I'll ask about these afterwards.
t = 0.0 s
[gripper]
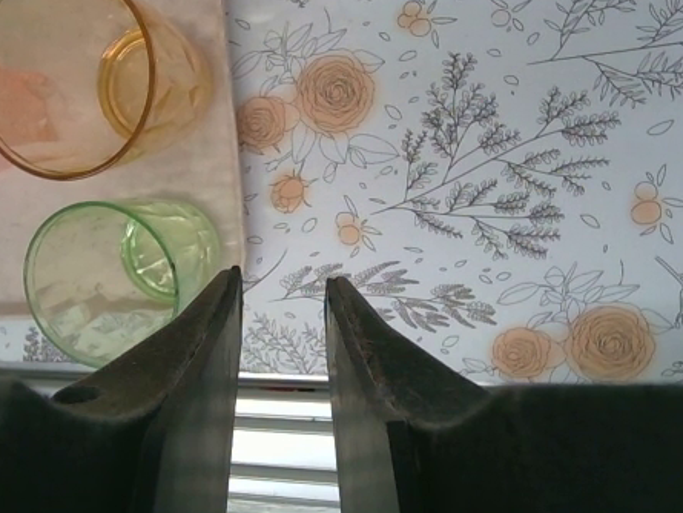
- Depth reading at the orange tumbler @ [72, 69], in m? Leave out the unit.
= 0.300
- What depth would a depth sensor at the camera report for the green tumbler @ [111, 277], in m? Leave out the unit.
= 0.323
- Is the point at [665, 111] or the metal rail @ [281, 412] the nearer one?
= point at [665, 111]
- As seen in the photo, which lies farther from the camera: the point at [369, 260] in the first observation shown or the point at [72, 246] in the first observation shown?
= point at [369, 260] in the first observation shown
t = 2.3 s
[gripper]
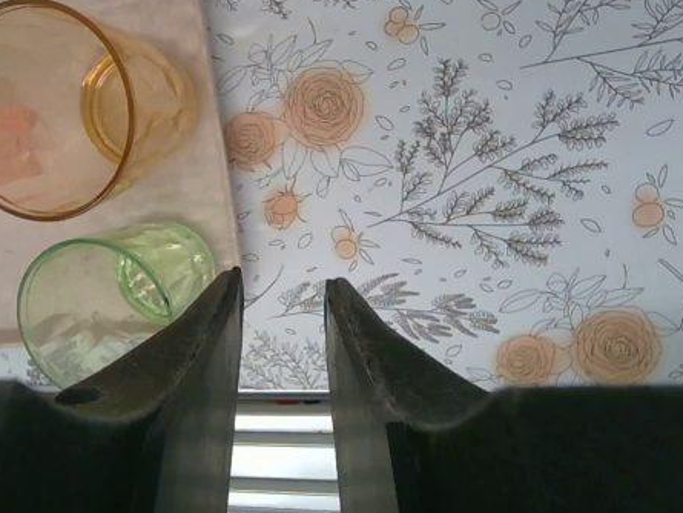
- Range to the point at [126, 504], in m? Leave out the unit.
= 0.058
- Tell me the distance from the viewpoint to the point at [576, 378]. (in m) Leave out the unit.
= 0.309
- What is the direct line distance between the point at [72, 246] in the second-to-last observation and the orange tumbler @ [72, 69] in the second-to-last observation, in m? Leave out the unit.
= 0.101
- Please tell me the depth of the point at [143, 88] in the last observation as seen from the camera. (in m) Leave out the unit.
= 0.217
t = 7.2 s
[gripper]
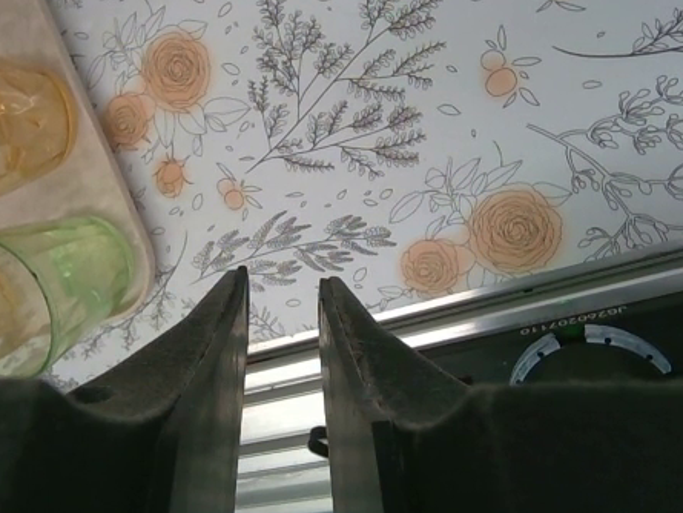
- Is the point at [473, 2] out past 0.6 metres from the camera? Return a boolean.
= False
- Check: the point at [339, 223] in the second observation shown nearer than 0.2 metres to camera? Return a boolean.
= False
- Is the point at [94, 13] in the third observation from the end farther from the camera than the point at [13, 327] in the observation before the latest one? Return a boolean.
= False
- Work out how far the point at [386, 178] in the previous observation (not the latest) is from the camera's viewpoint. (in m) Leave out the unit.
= 0.296
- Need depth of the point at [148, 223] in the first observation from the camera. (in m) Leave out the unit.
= 0.243
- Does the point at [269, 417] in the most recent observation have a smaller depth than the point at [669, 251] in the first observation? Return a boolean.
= False
